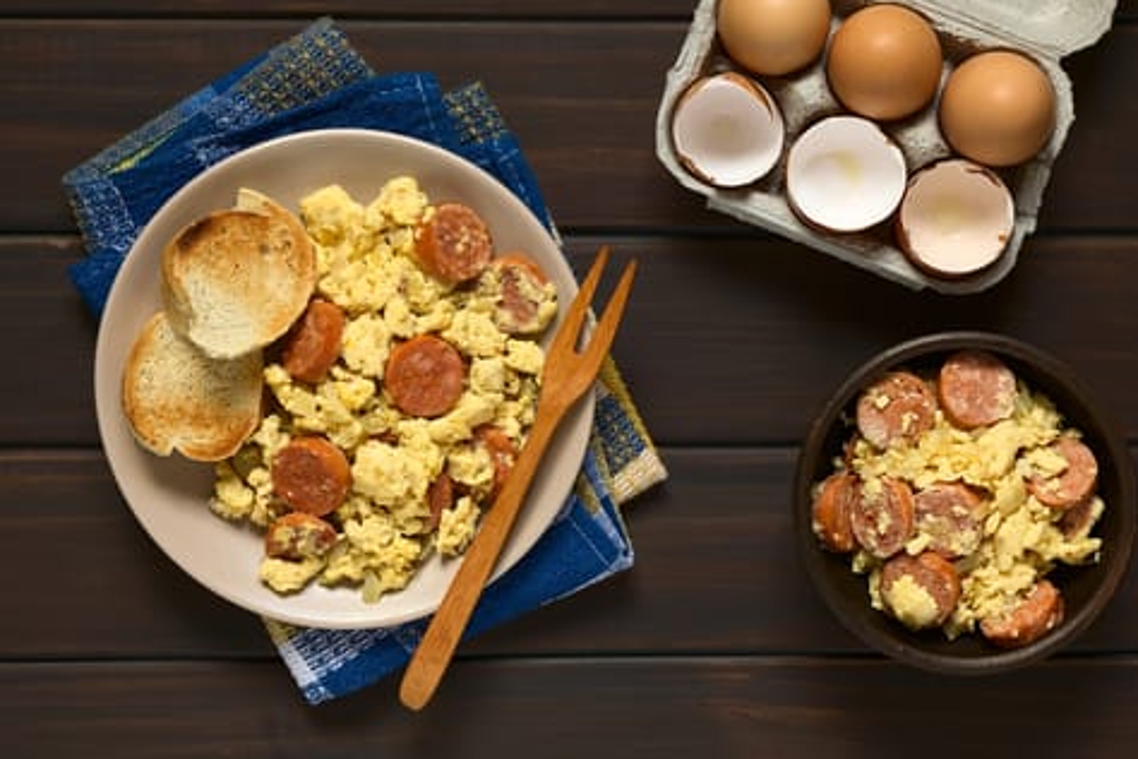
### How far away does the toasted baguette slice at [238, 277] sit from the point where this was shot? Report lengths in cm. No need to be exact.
Roughly 98 cm.

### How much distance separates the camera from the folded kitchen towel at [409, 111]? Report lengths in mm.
Roughly 1019 mm.

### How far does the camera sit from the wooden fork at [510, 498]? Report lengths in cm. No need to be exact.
Roughly 101 cm.

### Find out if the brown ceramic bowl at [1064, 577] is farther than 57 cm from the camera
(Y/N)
Y.

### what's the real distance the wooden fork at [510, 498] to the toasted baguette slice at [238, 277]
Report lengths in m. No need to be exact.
Roughly 0.14 m.

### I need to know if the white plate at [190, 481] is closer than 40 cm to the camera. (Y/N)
N.

